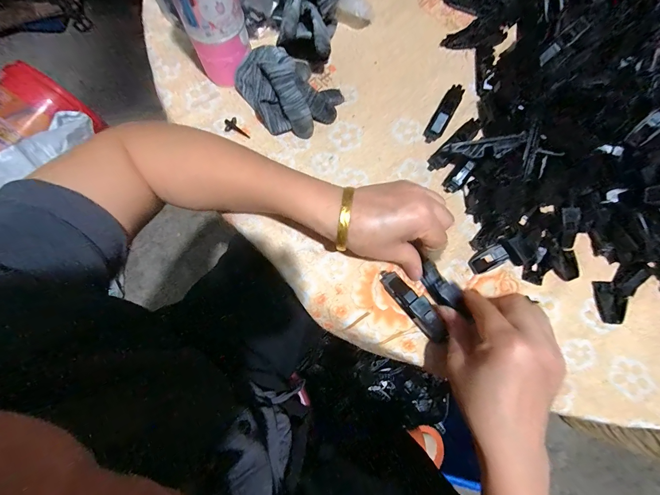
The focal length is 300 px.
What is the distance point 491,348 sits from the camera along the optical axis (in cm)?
21.1

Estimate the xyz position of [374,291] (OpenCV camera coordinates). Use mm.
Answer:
(43, 43, 293)

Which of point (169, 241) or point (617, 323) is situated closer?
point (617, 323)

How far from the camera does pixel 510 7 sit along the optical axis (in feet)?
1.239

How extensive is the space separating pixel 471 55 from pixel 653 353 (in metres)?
0.374

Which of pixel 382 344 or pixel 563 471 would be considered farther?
pixel 563 471

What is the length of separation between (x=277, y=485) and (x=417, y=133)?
43.8 cm

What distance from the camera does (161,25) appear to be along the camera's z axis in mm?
367

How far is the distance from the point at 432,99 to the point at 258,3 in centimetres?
22.8

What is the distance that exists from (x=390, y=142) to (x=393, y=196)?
0.127 meters

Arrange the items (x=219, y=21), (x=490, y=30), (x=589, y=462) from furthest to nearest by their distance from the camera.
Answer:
(x=589, y=462), (x=490, y=30), (x=219, y=21)

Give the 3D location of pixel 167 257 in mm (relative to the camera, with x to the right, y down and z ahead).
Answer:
(-571, 37, 1052)

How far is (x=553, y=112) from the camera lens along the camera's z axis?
317 millimetres

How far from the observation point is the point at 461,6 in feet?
1.292

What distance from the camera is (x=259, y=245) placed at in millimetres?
303

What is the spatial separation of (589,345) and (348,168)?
290 millimetres

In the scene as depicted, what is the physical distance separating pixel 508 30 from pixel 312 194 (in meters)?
0.359

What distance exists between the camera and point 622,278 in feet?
0.966

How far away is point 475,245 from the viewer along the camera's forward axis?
0.307m

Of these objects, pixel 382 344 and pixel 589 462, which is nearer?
pixel 382 344

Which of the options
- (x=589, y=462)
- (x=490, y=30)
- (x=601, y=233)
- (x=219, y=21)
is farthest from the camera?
(x=589, y=462)

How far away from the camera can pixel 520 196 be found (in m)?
0.314

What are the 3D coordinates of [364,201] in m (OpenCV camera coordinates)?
(0.028, -0.037, 0.241)
